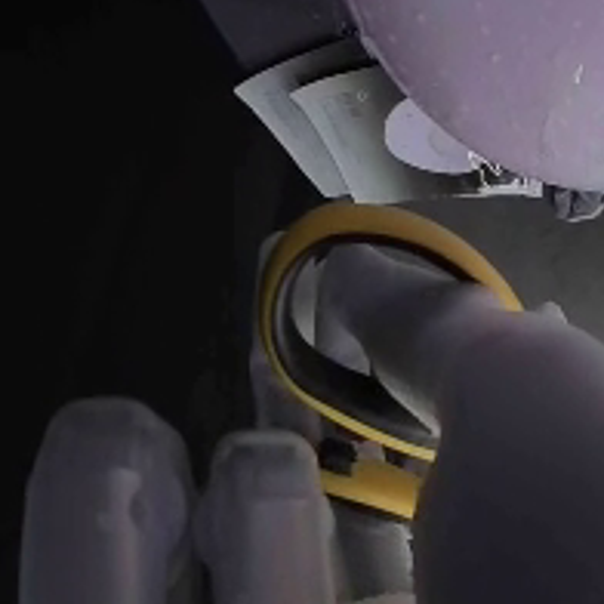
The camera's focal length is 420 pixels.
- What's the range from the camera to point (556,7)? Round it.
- 6 centimeters
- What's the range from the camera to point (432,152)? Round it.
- 31 centimeters
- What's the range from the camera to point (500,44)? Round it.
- 7 centimeters
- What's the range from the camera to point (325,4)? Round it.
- 24 centimeters
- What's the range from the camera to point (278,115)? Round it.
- 31 centimeters
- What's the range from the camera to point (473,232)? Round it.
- 39 centimeters
